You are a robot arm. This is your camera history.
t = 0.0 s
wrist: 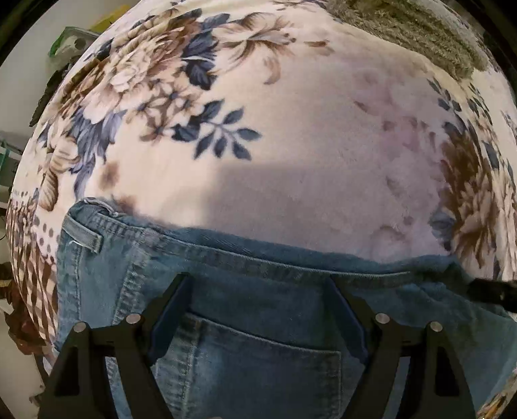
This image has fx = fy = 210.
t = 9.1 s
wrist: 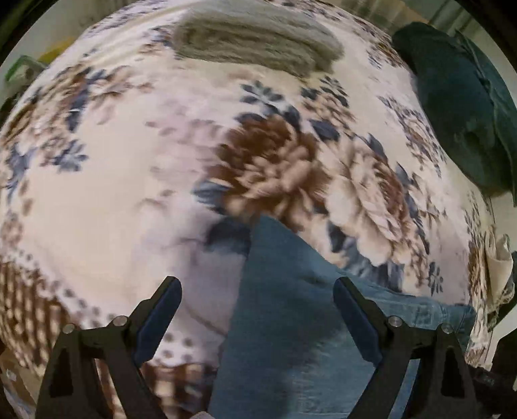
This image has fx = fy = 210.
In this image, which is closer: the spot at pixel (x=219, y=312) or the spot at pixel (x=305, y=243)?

spot at pixel (x=219, y=312)

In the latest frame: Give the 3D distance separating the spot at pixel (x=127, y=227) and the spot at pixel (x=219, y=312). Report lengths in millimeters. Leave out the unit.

129

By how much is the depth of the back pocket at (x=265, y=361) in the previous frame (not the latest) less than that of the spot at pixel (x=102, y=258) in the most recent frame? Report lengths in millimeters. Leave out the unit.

68

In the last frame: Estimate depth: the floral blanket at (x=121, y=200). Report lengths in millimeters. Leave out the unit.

190

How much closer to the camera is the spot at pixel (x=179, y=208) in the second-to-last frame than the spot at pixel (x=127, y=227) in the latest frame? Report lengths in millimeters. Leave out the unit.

50

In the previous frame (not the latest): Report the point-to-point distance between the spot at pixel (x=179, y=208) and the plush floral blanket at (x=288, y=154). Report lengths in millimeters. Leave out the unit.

84

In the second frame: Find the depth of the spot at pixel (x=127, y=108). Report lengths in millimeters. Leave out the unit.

230

